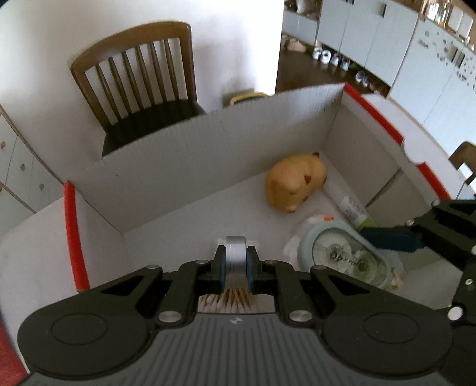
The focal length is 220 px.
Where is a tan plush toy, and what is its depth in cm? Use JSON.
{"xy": [296, 176], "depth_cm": 20.1}
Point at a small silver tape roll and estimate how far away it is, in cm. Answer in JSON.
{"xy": [235, 243], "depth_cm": 13.1}
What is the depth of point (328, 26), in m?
1.584
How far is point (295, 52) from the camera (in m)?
2.000
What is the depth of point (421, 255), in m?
0.167
